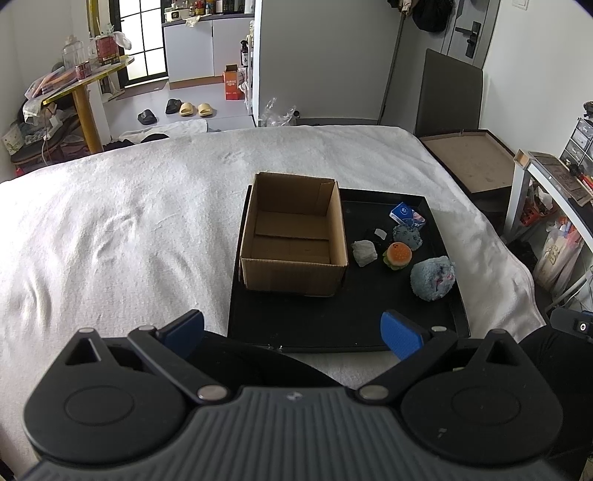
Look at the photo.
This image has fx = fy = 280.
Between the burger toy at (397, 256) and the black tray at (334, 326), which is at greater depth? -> The burger toy.
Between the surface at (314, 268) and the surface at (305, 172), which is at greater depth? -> The surface at (305, 172).
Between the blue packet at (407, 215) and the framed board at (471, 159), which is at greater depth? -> The framed board.
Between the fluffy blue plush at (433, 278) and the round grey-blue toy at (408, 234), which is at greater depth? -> The round grey-blue toy.
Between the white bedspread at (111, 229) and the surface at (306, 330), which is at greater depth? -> The white bedspread at (111, 229).
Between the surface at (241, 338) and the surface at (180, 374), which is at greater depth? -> The surface at (241, 338).
